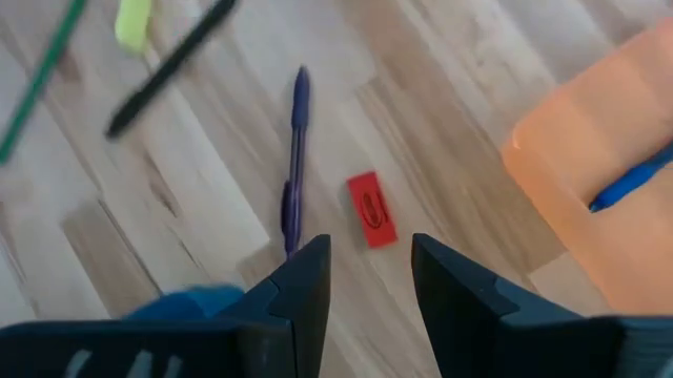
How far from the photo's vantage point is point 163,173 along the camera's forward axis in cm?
24.9

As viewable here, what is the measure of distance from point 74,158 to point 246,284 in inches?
6.44

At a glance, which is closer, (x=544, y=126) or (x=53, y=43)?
(x=544, y=126)

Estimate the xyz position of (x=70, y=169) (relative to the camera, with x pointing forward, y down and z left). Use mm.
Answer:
(255, -16, 206)

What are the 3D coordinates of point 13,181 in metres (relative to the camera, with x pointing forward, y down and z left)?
(0.258, -0.007, 0.252)

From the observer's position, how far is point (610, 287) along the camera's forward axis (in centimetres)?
22.1

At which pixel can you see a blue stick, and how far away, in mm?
(631, 184), 213 mm

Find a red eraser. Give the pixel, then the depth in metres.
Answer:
[371,210], 0.230 metres

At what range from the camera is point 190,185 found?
0.247 metres

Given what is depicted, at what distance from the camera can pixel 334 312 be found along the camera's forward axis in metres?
0.234

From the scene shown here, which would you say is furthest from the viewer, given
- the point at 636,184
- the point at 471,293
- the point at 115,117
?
the point at 115,117

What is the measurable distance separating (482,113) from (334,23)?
0.122 meters

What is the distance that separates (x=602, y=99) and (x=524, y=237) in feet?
0.351

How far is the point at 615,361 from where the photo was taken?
37 millimetres

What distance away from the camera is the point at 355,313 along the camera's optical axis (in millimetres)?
233

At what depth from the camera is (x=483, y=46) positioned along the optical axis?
0.236 metres

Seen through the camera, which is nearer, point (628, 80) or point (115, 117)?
point (628, 80)

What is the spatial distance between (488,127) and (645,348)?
217 millimetres

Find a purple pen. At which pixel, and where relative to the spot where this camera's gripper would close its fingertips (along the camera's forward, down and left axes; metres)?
(294, 158), offset (0.128, -0.041, 0.044)

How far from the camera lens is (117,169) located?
9.92 inches
